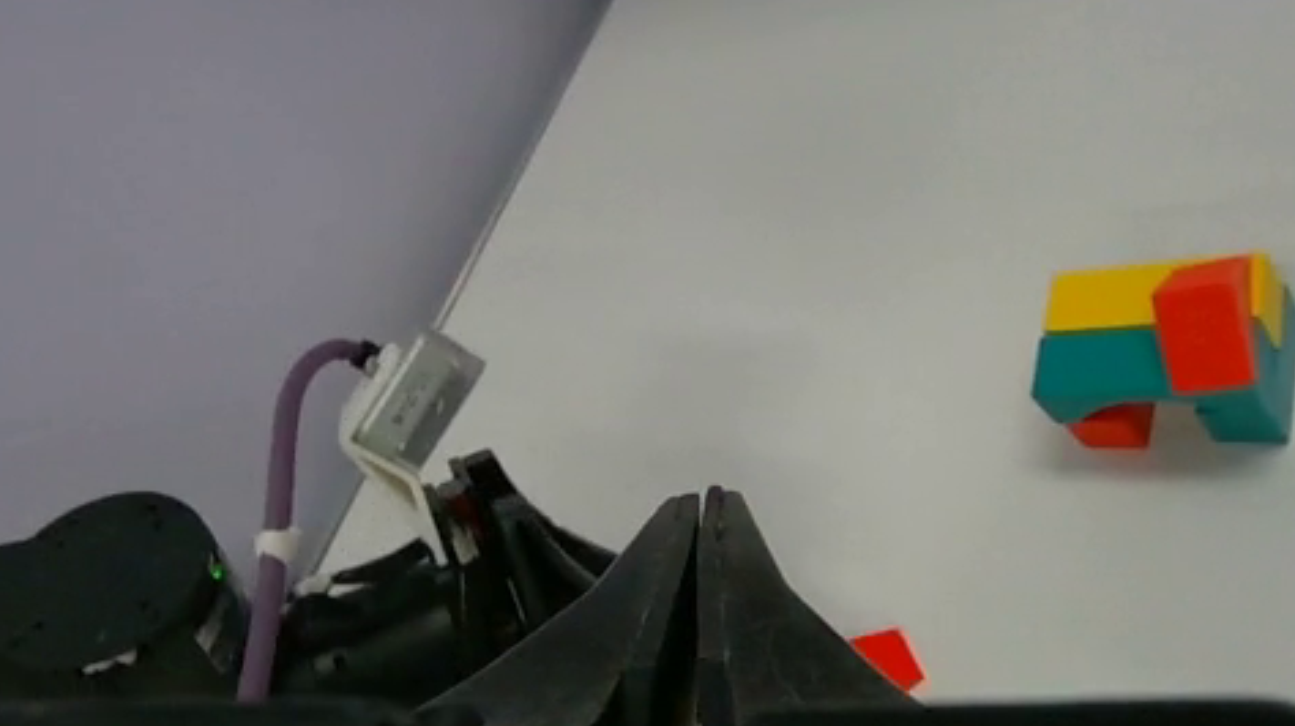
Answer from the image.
Judging from the image, the teal block at column 1091, row 372 is about 4.3 cm long.
From the image, the width of the teal block at column 1091, row 372 is estimated at 2.6 cm.
The teal block at column 1091, row 372 lies at roughly 36.8 cm from the camera.
